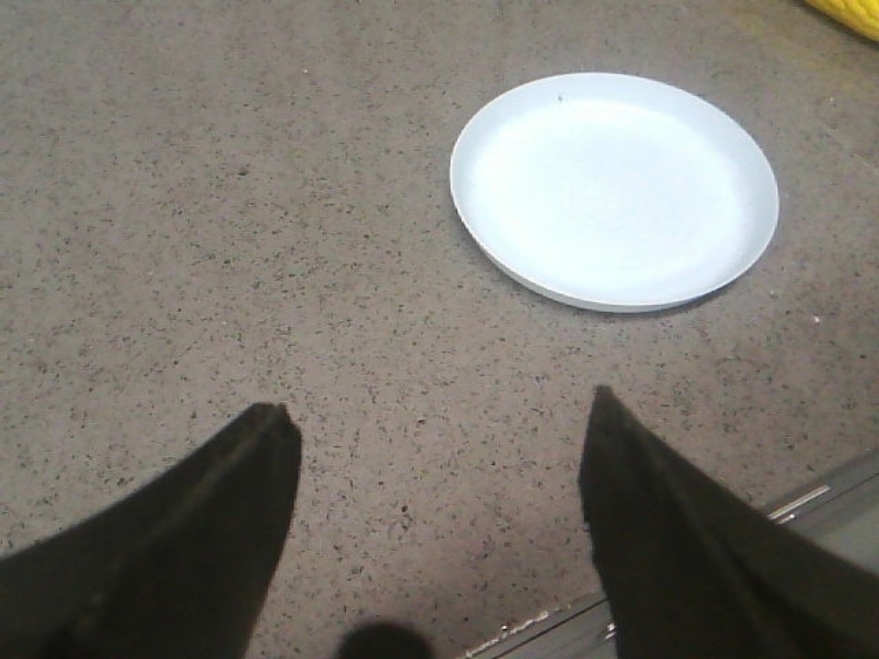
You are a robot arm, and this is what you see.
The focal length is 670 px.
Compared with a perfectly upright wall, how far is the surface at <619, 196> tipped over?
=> 89 degrees
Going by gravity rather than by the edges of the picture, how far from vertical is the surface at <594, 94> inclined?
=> 56 degrees
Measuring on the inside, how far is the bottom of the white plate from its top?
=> 1.5 centimeters
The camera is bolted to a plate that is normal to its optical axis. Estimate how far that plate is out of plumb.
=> 58 degrees
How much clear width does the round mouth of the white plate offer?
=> 17.6 centimeters
